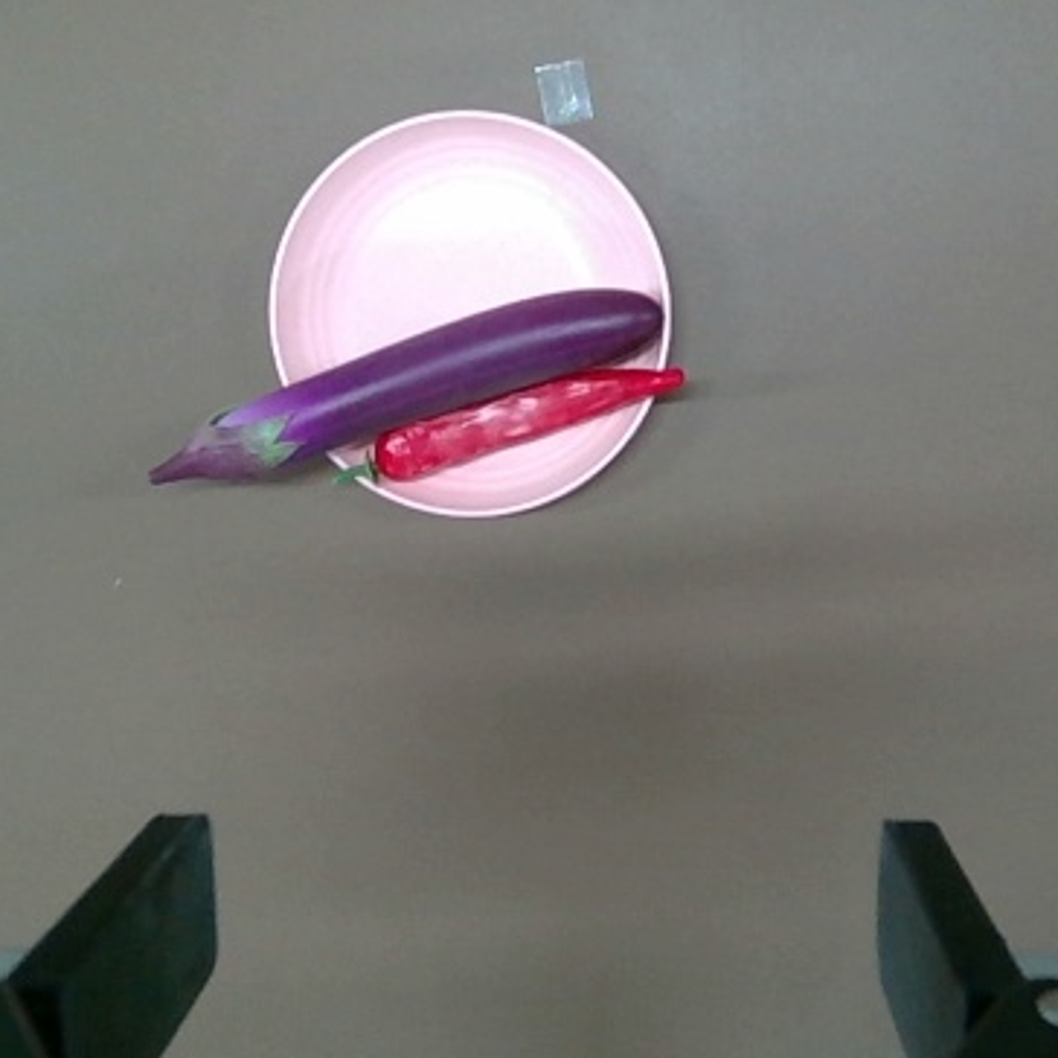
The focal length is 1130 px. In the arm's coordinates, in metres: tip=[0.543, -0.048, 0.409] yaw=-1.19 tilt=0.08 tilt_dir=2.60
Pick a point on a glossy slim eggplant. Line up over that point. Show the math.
Glossy slim eggplant: pixel (440, 376)
Where the gripper would land: (655, 426)
Error right in the image ≈ -0.100 m
Error up in the image ≈ 0.032 m
Image right, in the arm's axes = (cos(yaw), sin(yaw)) = (cos(-1.19), sin(-1.19)) = (0.372, -0.928)
Image up, in the arm's axes = (-sin(yaw), cos(yaw)) = (0.928, 0.372)
Move = error right × image right + error up × image up = -0.100 × (0.372, -0.928) + 0.032 × (0.928, 0.372) = (-0.008, 0.105) m
Target = tip + move = (0.543, -0.048) + (-0.008, 0.105) = (0.535, 0.057) m
Distance to move = √((-0.008)² + 0.105²) = 0.105 m
Already lined up (within 0.02 m)? 0.105 ≥ 0.02, so no
